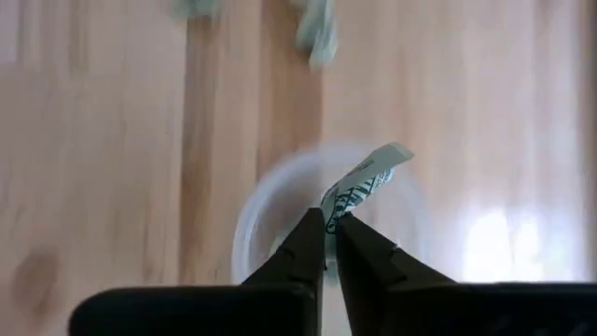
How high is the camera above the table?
It's 18.6 cm up.
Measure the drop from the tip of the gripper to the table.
I'd estimate 8.7 cm.
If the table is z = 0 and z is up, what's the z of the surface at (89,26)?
Its height is 0.0 cm.
